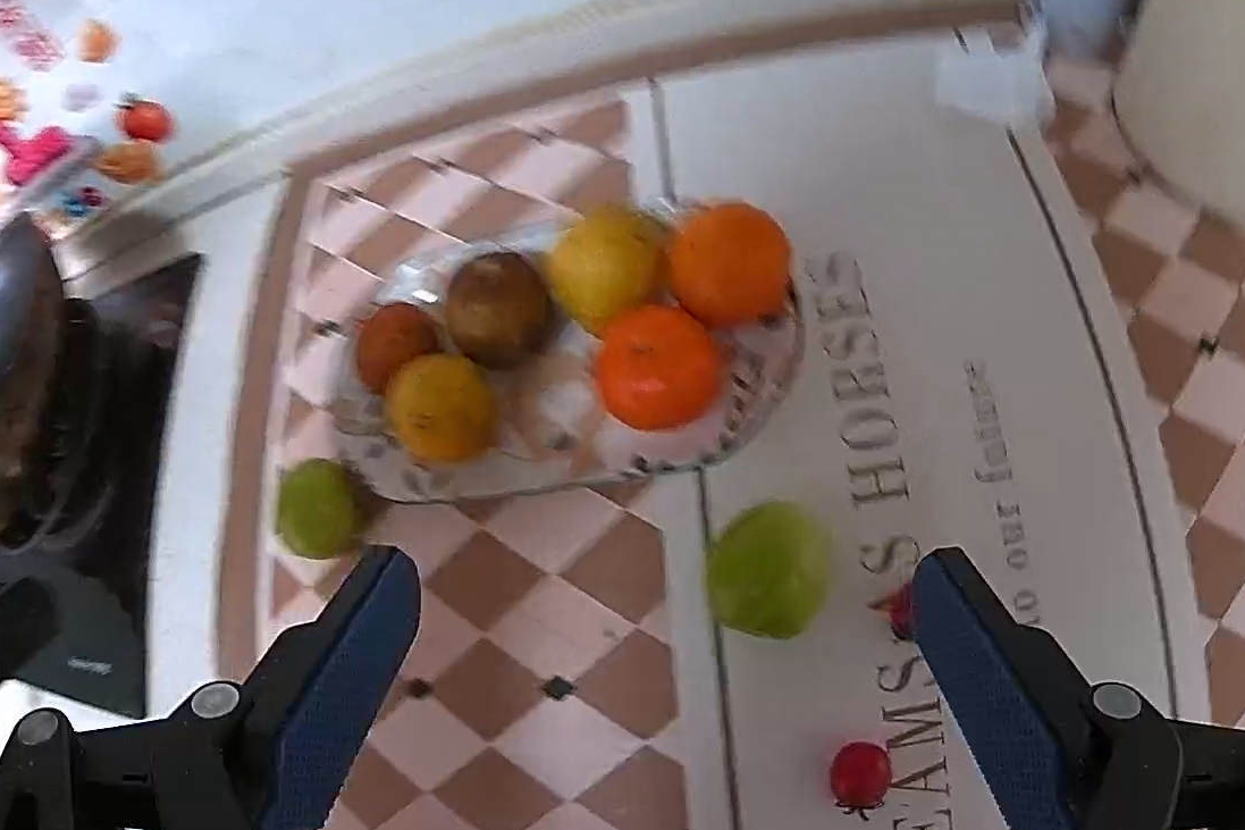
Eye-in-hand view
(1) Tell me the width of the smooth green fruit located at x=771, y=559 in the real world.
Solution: About 0.054 meters.
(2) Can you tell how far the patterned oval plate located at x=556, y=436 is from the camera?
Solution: About 0.373 meters.
